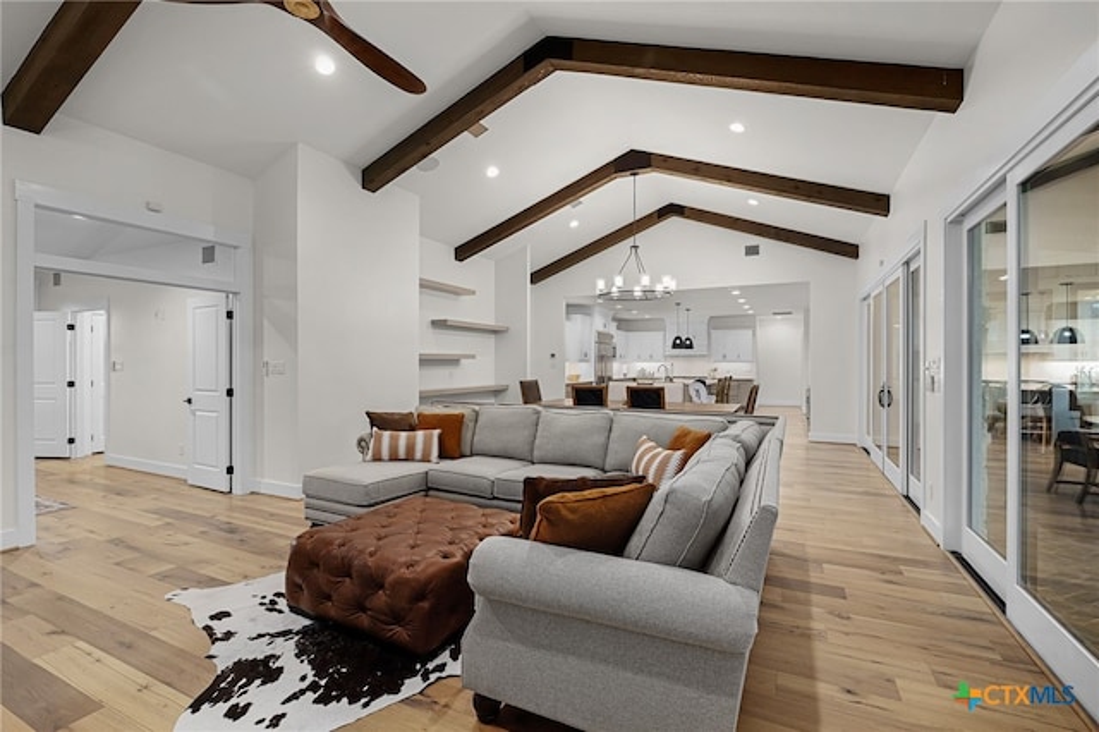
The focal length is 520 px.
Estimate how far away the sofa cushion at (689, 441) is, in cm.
310.2
